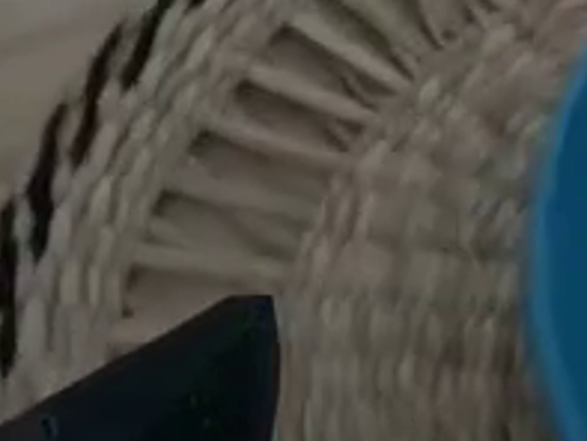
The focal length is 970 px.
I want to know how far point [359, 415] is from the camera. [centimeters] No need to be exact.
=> 22 cm.
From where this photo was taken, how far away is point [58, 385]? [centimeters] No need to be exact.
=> 22 cm.
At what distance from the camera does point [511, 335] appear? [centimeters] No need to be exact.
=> 22 cm.
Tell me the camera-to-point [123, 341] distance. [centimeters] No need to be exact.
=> 22 cm.
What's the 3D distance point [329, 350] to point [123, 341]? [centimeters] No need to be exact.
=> 4 cm.
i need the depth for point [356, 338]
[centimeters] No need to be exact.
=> 22 cm.
